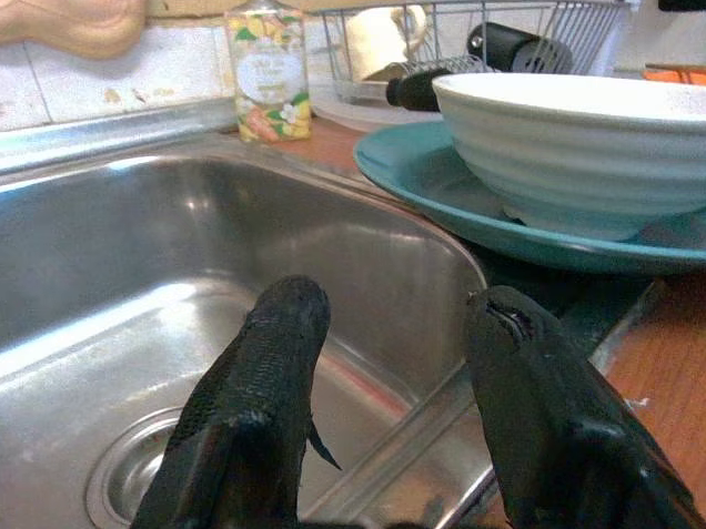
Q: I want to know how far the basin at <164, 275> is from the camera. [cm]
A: 43.6 centimeters.
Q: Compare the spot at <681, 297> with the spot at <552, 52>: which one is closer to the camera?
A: The spot at <681, 297>.
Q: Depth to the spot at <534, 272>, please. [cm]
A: 19.2 centimeters.
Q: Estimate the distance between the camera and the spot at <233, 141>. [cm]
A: 43.5 centimeters.
